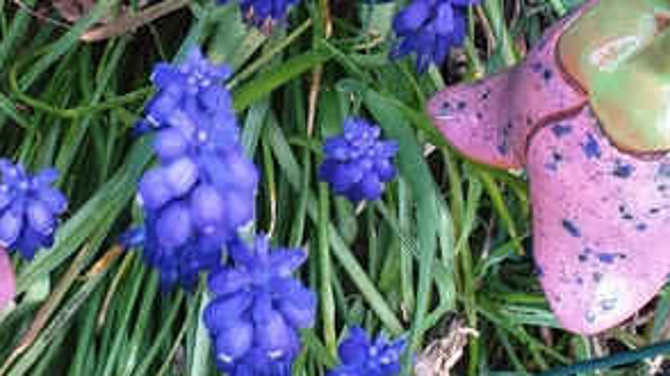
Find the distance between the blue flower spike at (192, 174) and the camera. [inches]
~13 in
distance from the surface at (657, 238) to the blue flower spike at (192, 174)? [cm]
~9 cm
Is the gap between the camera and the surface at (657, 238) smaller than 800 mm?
Yes
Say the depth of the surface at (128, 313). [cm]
~46 cm
